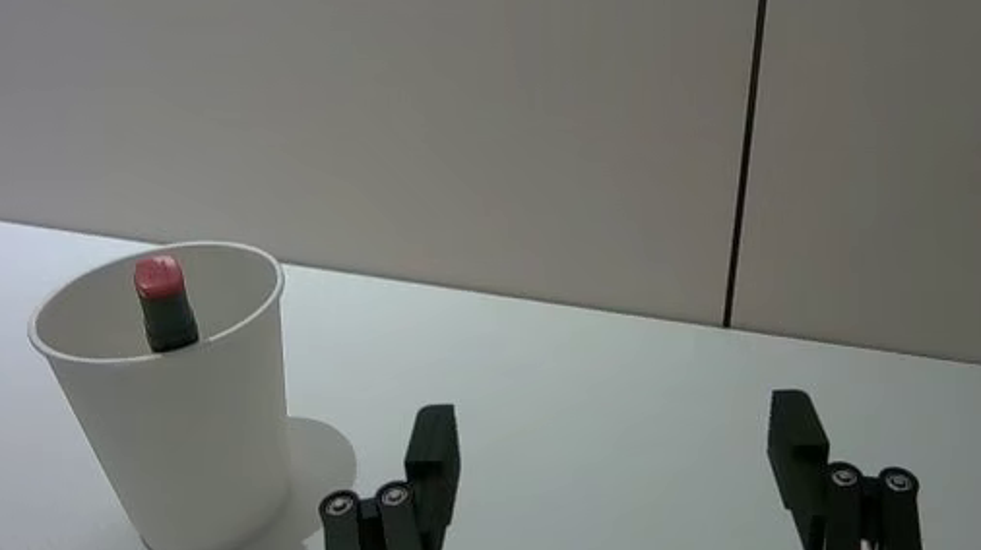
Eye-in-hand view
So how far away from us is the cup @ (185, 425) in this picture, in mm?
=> 280 millimeters
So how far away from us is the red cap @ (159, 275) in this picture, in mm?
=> 242 millimeters
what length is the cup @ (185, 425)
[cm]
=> 13 centimeters
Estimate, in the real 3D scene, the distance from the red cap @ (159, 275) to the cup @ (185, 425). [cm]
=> 7 centimeters
